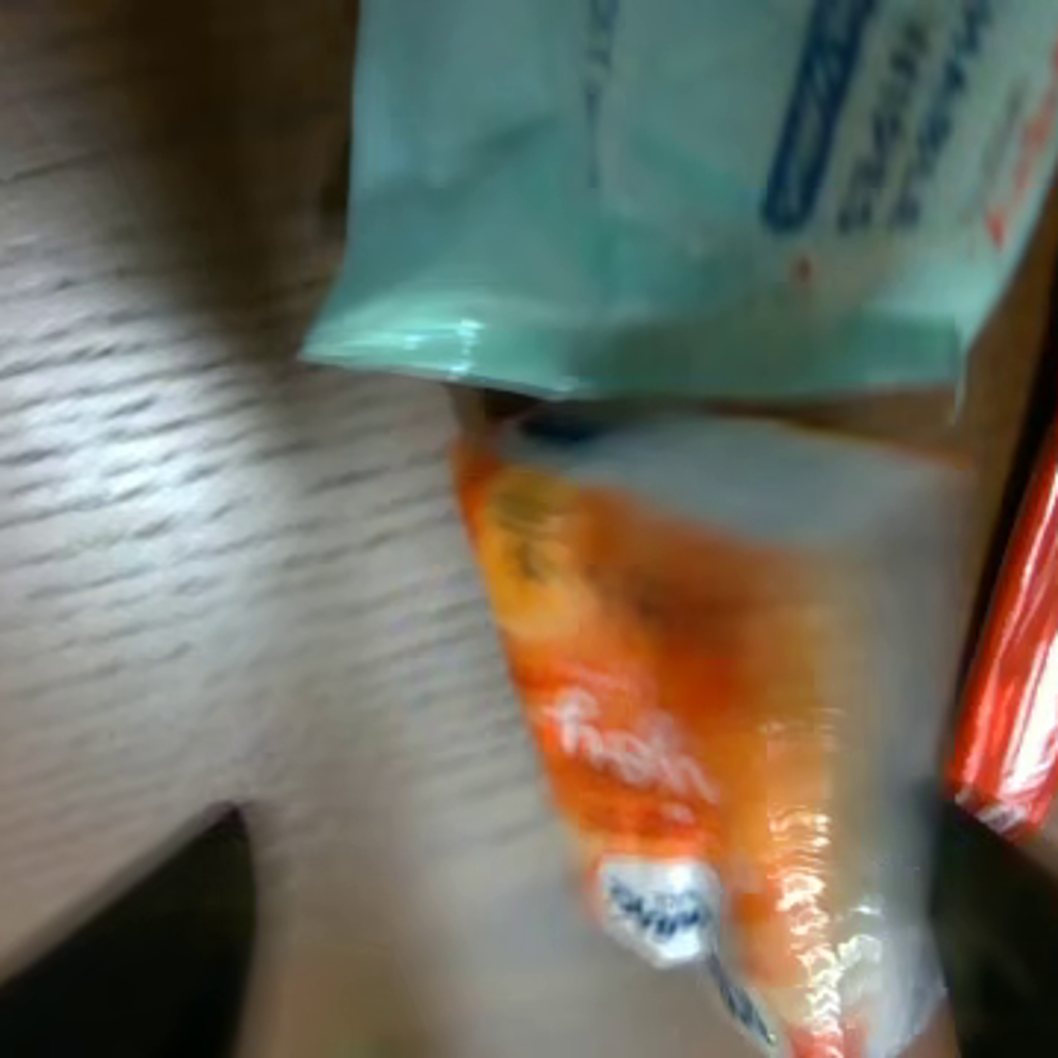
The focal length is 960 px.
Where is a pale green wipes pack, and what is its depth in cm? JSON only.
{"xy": [700, 192], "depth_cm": 8.5}
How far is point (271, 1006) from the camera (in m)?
0.190
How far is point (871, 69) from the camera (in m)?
0.082
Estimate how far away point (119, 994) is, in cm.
6.2
